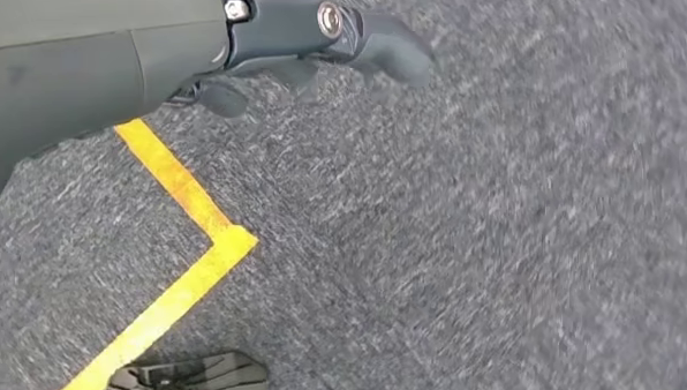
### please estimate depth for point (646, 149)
0.62 m.

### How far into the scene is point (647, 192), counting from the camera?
0.61 m.

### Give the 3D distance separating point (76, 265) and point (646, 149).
0.71 m.

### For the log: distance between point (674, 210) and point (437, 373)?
0.34 m.

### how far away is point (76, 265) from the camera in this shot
0.59 m.

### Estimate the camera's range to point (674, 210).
0.61 m.

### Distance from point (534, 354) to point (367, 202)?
0.26 m.

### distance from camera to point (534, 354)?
0.59 m.

